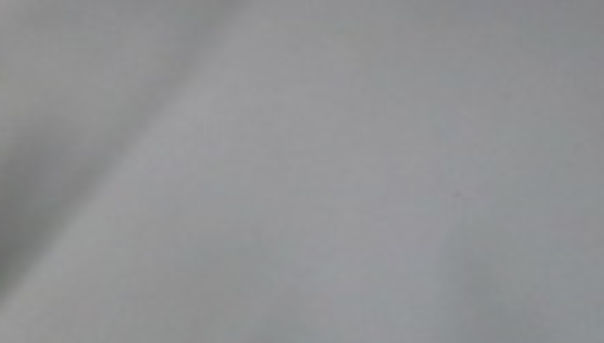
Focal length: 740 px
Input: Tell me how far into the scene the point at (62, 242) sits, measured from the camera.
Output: Around 0.172 meters
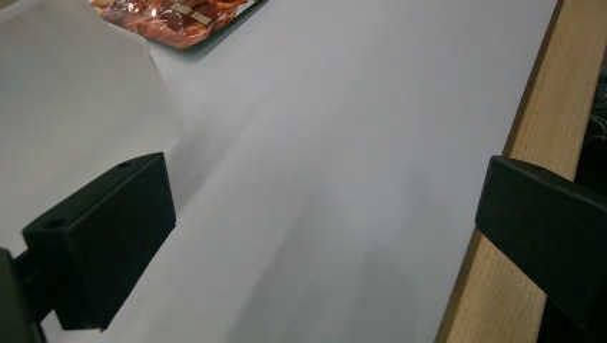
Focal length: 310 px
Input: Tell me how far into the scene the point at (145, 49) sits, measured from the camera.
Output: Around 0.151 meters
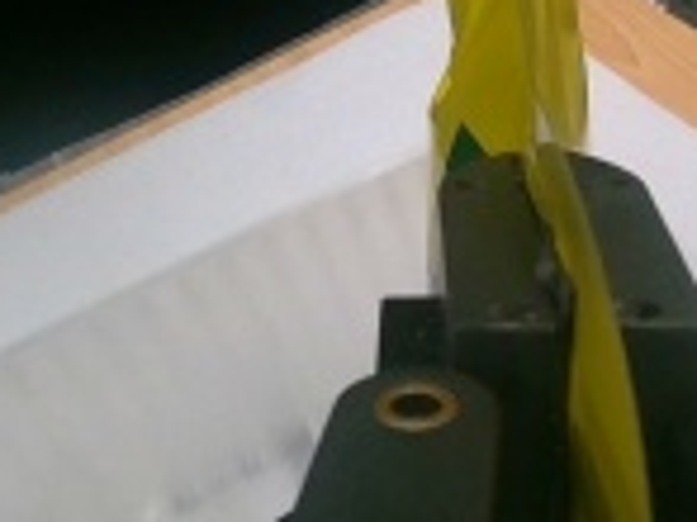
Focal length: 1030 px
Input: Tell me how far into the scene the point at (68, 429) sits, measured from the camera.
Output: Around 0.342 meters
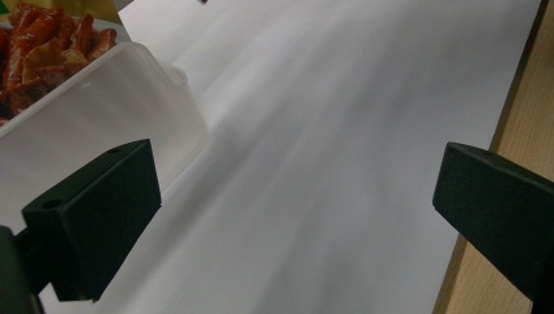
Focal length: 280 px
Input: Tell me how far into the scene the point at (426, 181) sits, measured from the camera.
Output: Around 0.153 meters
